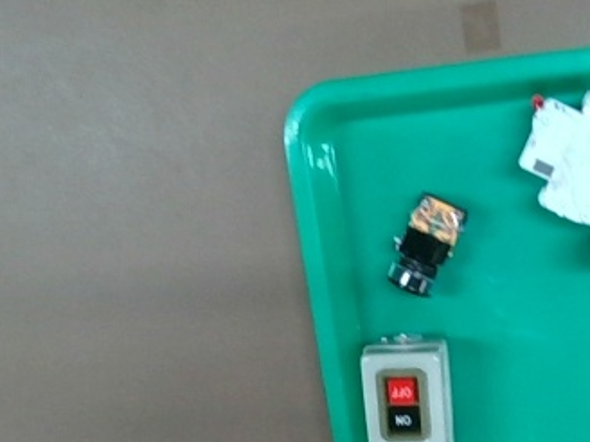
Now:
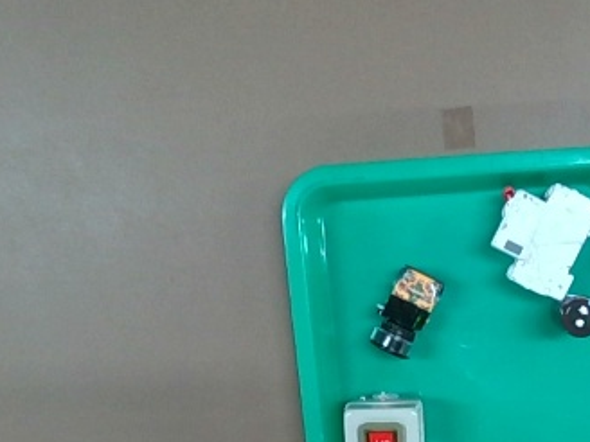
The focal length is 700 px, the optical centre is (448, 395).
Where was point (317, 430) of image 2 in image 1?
[334, 373]
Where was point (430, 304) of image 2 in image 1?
[452, 236]
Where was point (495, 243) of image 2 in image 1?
[523, 163]
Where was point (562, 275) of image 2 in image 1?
out of view
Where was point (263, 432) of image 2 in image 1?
[282, 375]
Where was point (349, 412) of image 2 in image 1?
[367, 357]
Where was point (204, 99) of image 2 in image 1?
[194, 9]
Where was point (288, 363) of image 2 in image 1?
[304, 303]
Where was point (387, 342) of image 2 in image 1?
[406, 280]
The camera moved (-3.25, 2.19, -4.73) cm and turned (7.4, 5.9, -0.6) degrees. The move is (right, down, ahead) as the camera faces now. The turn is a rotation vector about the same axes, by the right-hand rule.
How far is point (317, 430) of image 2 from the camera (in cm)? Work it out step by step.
In image 1: (334, 373)
Lens distortion: small
Corrected for the turn = (334, 373) rotated by (-7.4, -5.9, 0.6) degrees = (257, 463)
Disparity in x = 257 - 317 = -60 px
Pixels from centre = 257 - 448 = -191 px
Depth = (focal length * move right - pixels from centre * move ahead) / disparity = (700 * (-3.25) - (-191) * (-4.73)) / (-60) = (-2275 - 903.43) / (-60) = -3178.43 / (-60) = 53.0 cm
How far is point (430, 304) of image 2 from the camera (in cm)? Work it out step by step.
In image 1: (452, 236)
Lens distortion: small
Corrected for the turn = (452, 236) rotated by (-7.4, -5.9, 0.6) degrees = (381, 328)
Disparity in x = 381 - 430 = -49 px
Pixels from centre = 381 - 448 = -67 px
Depth = (focal length * move right - pixels from centre * move ahead) / disparity = (700 * (-3.25) - (-67) * (-4.73)) / (-49) = (-2275 - 316.91) / (-49) = -2591.91 / (-49) = 52.9 cm
